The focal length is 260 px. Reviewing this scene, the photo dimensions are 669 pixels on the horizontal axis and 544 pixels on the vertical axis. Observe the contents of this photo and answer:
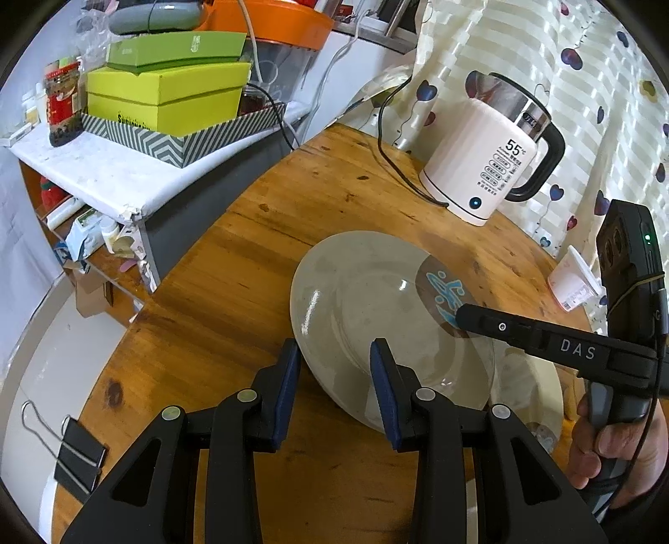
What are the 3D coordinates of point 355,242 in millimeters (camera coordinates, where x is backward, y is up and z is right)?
(-184, 27, 17)

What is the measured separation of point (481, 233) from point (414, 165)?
0.606 feet

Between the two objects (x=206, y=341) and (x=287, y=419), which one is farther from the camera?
(x=206, y=341)

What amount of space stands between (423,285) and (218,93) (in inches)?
12.61

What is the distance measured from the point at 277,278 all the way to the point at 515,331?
0.531ft

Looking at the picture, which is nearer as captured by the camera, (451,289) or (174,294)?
(174,294)

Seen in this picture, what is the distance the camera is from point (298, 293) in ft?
0.462

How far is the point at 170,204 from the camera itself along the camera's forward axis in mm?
236

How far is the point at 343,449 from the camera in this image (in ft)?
0.405

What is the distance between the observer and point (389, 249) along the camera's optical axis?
0.634ft

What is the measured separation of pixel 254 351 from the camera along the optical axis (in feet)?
0.469

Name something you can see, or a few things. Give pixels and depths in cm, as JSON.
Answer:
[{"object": "round wooden table", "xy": [292, 209], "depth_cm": 23.0}]

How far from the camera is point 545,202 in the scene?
46.9 cm

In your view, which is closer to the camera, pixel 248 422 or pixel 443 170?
pixel 248 422

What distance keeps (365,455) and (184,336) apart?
0.421 ft

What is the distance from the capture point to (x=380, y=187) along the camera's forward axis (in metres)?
0.320

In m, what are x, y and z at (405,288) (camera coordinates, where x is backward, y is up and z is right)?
(-0.183, -0.006, 0.053)

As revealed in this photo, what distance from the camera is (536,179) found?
1.082ft
